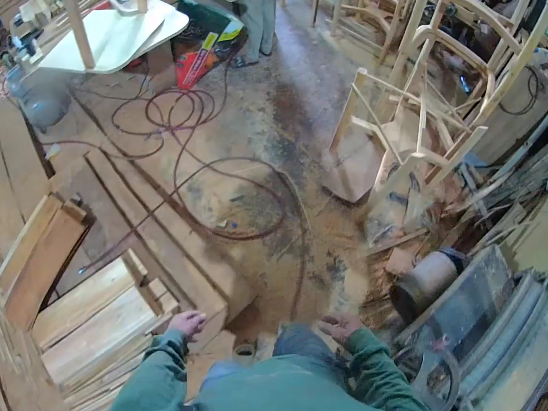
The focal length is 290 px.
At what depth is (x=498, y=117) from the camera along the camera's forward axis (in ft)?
4.387

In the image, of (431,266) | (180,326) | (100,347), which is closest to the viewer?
(180,326)

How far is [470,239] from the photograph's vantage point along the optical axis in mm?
1393

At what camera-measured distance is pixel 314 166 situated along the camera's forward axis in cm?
166.8

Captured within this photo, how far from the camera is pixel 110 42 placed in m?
0.957

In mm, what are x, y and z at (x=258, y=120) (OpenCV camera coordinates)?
(-87, -525, 1752)

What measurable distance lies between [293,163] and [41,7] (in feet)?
6.365

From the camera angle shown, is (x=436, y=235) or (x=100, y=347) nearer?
(x=100, y=347)

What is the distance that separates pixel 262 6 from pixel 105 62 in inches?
47.08

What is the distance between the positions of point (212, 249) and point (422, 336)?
1.002 m

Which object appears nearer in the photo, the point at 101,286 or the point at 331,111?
the point at 101,286

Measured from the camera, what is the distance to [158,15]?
1.040 meters

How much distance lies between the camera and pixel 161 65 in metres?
1.596

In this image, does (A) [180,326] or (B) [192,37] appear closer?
(A) [180,326]

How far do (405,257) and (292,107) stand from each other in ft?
3.821

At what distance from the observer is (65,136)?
1408 millimetres

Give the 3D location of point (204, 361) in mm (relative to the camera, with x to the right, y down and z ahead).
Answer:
(-296, 735, 1179)

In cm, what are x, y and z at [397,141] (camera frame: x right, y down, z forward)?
(67.0, -32.4, 142.4)

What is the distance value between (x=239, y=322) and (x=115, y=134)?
1.304 metres

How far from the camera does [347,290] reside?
1417 mm

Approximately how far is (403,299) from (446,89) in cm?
203.8

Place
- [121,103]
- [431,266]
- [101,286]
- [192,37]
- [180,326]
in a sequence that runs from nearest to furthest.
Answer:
[180,326] < [101,286] < [431,266] < [192,37] < [121,103]

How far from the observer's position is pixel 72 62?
88.5 cm
